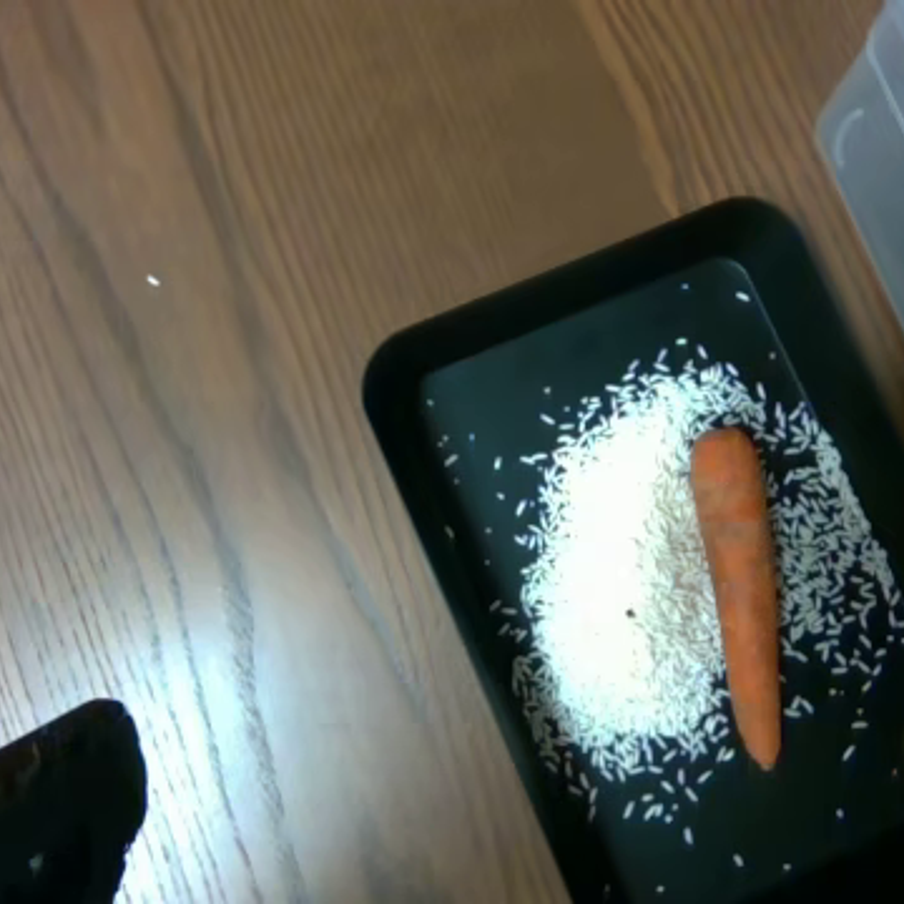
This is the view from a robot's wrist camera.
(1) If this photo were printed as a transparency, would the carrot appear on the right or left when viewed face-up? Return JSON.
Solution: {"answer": "right"}
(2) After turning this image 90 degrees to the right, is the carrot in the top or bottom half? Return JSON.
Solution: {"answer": "bottom"}
